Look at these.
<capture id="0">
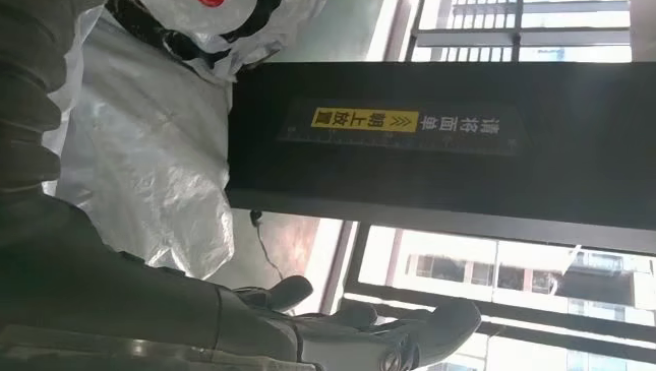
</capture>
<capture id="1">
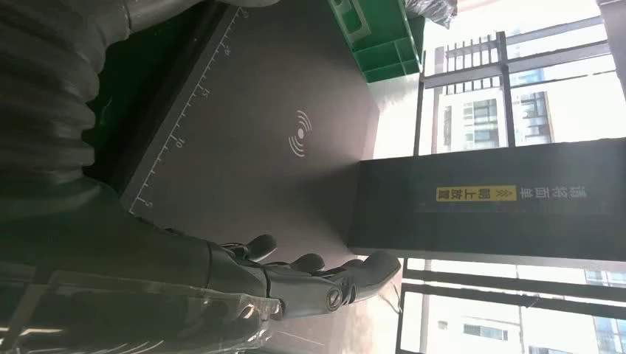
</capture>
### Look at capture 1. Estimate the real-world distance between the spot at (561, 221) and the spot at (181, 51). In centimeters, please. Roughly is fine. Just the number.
41

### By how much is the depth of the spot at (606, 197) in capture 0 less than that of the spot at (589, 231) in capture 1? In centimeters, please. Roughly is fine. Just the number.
4

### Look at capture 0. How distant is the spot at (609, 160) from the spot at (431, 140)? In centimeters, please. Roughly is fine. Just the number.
12

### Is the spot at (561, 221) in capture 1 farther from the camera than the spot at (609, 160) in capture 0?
Yes

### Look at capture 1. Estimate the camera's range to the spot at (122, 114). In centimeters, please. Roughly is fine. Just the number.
21

